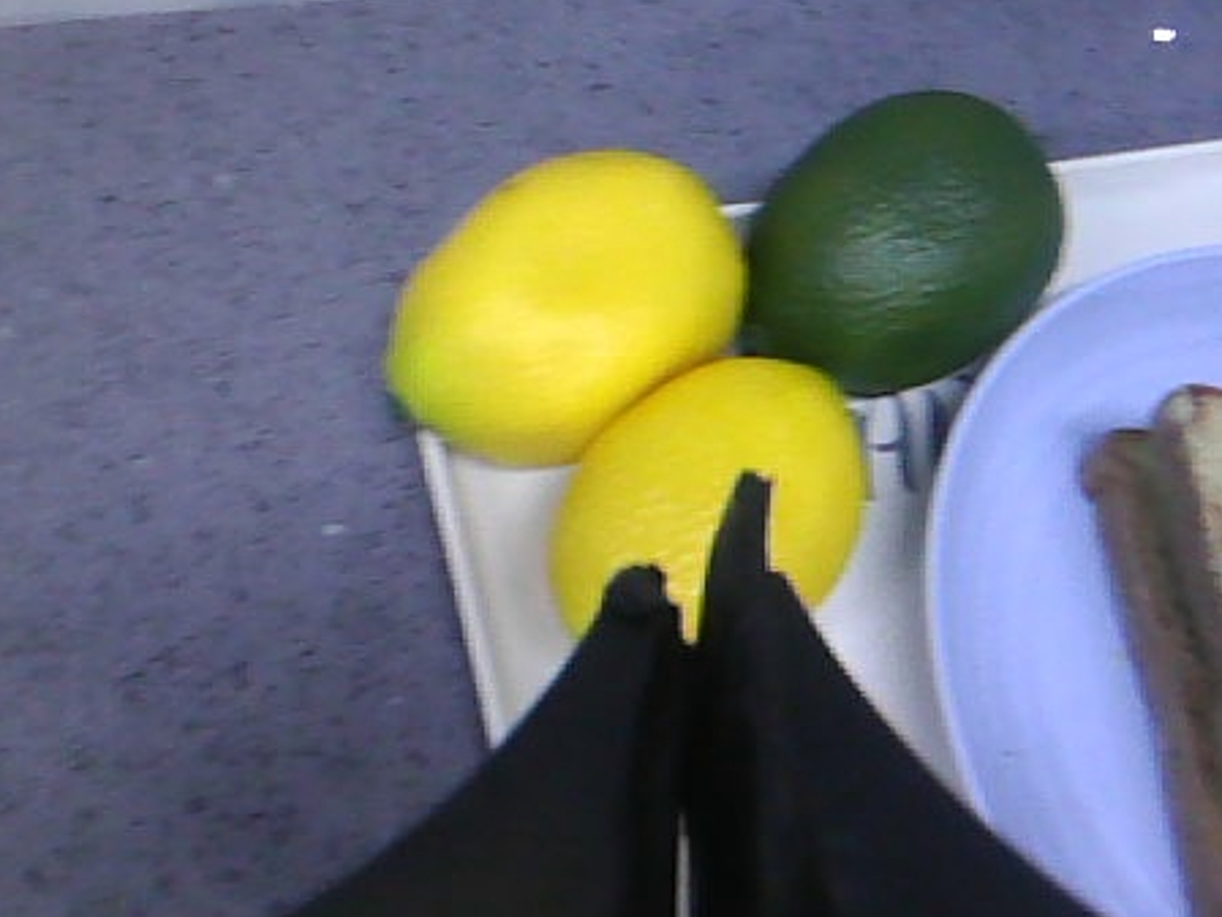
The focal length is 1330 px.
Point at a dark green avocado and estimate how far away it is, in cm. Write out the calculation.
Pixel: (904, 240)
Edges: (772, 186), (1040, 299)
Size in pixels = √((1040 - 772)² + (299 - 186)²) = 291 px
Real size ≈ 7.0 cm
Depth = focal length · real size / size in pixels = 1330 · 7.0 / 291 = 32.0 cm
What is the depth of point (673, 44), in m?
0.399
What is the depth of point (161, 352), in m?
0.317
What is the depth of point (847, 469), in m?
0.280
